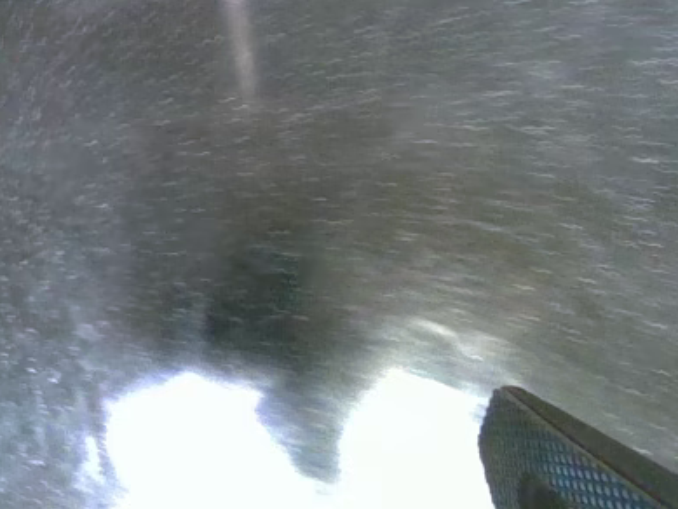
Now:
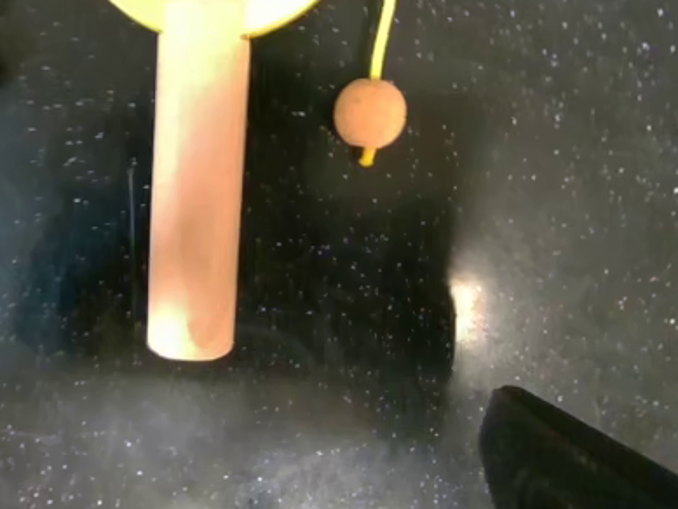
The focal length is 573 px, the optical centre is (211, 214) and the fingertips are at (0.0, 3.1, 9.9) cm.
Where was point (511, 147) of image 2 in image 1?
[18, 131]
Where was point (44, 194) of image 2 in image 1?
out of view
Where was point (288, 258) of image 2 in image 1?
out of view
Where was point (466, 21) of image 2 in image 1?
out of view
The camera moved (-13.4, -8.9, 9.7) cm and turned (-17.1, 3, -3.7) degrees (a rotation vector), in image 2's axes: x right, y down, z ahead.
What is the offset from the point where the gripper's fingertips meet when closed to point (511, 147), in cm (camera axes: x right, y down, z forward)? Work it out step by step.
Match in image 1: (18, 131)
Lens distortion: small
Without the rotation = (18, 131) rotated by (17.1, -3, 3.7) degrees = (-25, -77)
Shift in x = -25 - 511 = -536 px
Pixels from centre = -25 - 211 = -236 px
Depth = (focal length * move right - pixels from centre * move ahead) / shift = (573 * (-13.4) - (-236) * 9.7) / (-536) = (-7678.2 - (-2289.2)) / (-536) = -5389 / (-536) = 10.1 cm
Right of the camera = (x - centre x) * depth / focal length = (511 - 211) * 10.1 / 573 = 5.3 cm
Down from the camera = (y - centre y) * depth / focal length = (147 - 214) * 10.1 / 573 = -1.2 cm
From the fingertips = (right, down, depth) - fingertips = (5.3, -1.2, 10.1) - (0.0, 3.1, 9.9) = (5.3, -4.3, 0.2) cm
Between the fingers? no
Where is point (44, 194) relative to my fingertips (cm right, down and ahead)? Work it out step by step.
Match in image 1: out of view, so can't triangulate
Depth by eye ≈ 10.8 cm
Right of the camera = (x - centre x) * depth / focal length = (44 - 211) * 10.8 / 573 = -3.1 cm
Down from the camera = (y - centre y) * depth / focal length = (194 - 214) * 10.8 / 573 = -0.4 cm
From the fingertips = (right, down, depth) - fingertips = (-3.1, -0.4, 10.8) - (0.0, 3.1, 9.9) = (-3.1, -3.5, 0.9) cm
Between the fingers? no
